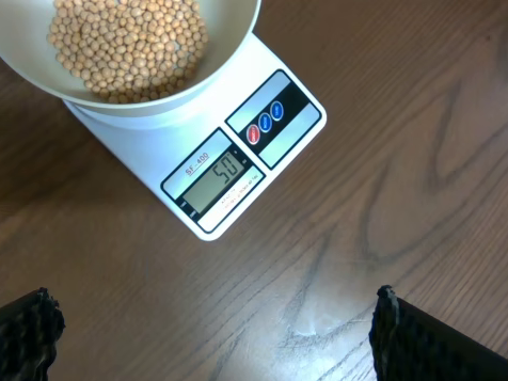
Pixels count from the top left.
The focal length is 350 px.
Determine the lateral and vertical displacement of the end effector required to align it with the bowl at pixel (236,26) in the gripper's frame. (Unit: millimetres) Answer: 11 right, 71 up
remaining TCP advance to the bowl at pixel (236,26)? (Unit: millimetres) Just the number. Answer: 180
